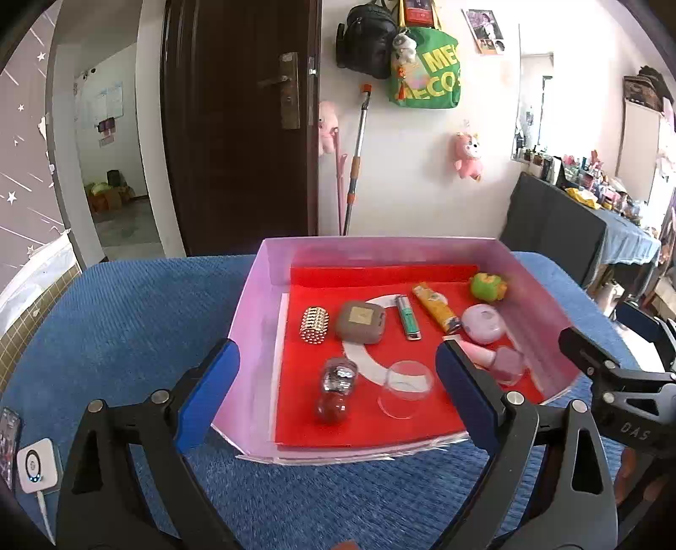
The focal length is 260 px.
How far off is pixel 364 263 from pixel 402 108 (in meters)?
1.034

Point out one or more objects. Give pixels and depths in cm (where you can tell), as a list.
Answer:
- clear lid [406, 383]
- yellow lighter [436, 308]: 28.6 cm
- pink box [262, 296]: 27.3 cm
- blue textured cloth [127, 322]: 25.9 cm
- green toy [488, 287]: 28.8 cm
- brown compact [360, 323]: 25.7 cm

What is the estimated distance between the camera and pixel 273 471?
14.8cm

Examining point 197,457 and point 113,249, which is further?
point 113,249

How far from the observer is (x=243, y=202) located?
3.204 feet

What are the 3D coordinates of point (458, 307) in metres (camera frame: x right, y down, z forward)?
(0.152, 0.047, 0.297)

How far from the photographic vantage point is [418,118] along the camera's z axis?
1030 mm

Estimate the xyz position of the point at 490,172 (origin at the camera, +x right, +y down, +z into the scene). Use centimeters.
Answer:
(84.7, -53.1, 117.8)

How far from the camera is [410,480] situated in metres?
0.141

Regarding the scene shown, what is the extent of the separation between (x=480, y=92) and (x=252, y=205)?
1.237 meters

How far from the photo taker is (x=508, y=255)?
0.945 ft

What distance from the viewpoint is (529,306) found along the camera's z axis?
24.7 centimetres

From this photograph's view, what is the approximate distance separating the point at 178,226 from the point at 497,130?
182.3cm

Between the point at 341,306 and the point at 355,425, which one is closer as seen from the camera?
the point at 355,425

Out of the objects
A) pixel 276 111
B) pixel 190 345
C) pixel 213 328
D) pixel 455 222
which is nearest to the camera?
pixel 190 345

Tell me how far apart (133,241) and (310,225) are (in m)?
2.323

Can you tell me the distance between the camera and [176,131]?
0.902 meters

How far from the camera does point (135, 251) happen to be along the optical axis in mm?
1921
